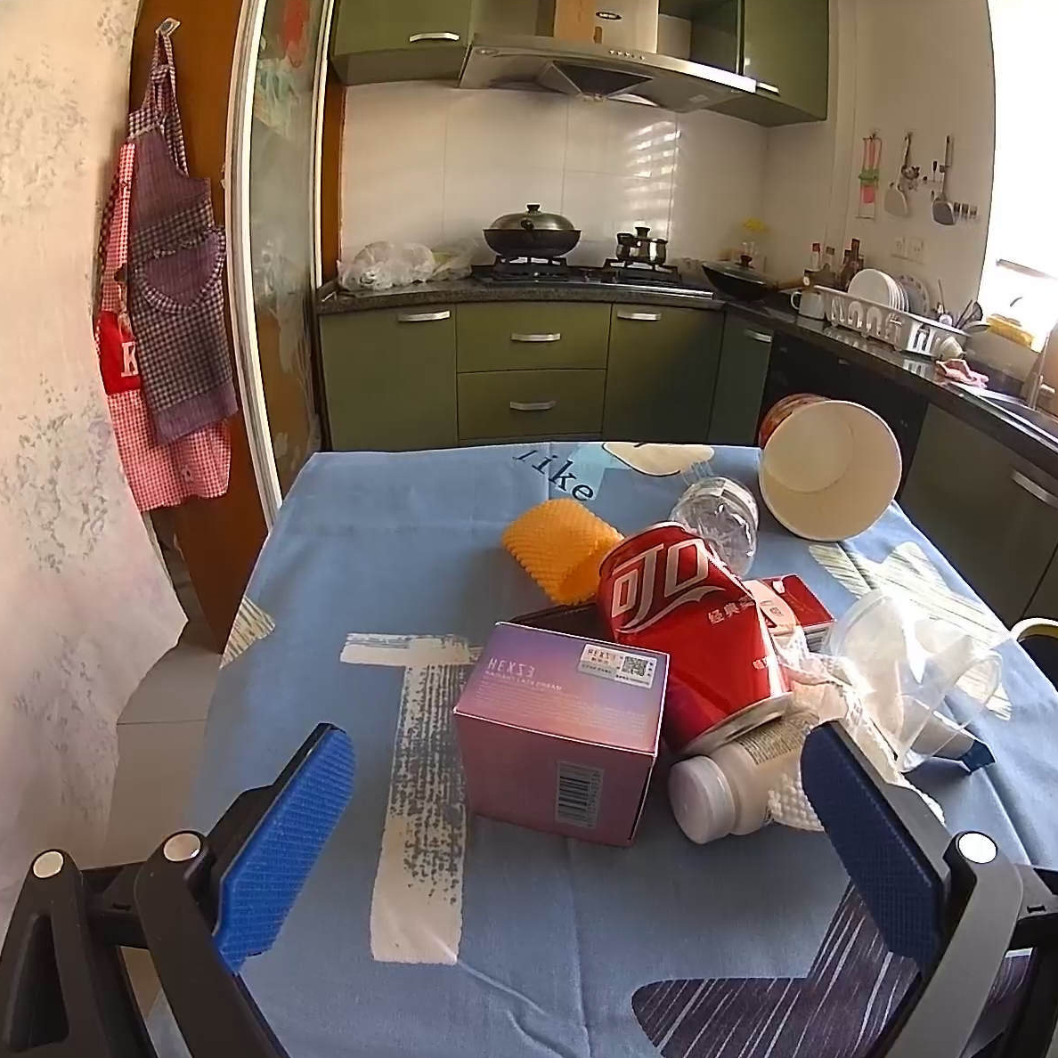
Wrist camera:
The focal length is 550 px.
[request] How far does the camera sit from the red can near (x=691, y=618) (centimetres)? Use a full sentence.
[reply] The distance between the lens and the red can near (x=691, y=618) is 26 cm.
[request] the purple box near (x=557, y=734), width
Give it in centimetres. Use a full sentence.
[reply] The estimated width of the purple box near (x=557, y=734) is 8 cm.
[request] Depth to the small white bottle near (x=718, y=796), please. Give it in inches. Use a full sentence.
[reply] From where the picture was taken, the small white bottle near (x=718, y=796) is about 8 in away.
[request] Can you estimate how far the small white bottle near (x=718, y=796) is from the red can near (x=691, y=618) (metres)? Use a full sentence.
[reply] The distance separating the red can near (x=691, y=618) and the small white bottle near (x=718, y=796) is roughly 0.09 m.
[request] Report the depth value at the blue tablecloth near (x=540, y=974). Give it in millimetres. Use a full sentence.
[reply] Along the camera's viewing axis, the blue tablecloth near (x=540, y=974) is 178 mm out.
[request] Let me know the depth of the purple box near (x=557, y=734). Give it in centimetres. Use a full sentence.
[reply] The purple box near (x=557, y=734) has a depth from the camera of 19 cm.
